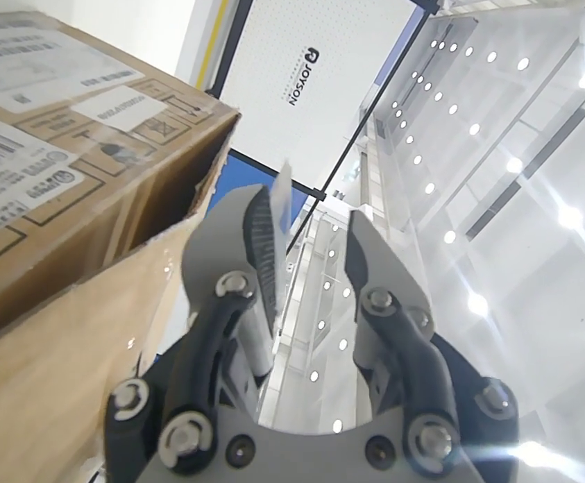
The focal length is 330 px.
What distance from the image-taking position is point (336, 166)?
2518 millimetres

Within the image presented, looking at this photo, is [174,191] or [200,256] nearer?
[200,256]

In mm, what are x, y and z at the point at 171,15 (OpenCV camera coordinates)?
(-149, -276, 387)

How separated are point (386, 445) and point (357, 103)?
7.867ft

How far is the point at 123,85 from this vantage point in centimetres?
20.0

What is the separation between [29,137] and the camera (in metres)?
0.14

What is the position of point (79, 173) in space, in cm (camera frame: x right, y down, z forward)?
(-8.6, -2.8, 13.4)

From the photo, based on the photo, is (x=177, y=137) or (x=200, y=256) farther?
(x=177, y=137)

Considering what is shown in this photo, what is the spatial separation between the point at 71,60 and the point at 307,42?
2.21 m

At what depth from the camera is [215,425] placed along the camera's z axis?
6.5 cm

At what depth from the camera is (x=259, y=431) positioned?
0.06 meters

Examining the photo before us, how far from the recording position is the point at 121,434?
67 millimetres

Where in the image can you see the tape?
[280, 192]

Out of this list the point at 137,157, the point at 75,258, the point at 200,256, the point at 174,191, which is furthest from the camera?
the point at 174,191

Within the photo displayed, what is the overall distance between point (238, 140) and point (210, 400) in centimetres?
259.1

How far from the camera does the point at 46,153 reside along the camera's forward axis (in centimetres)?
13.4

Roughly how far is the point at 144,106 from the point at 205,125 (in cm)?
3.6

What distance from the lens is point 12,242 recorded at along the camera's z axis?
0.10 metres
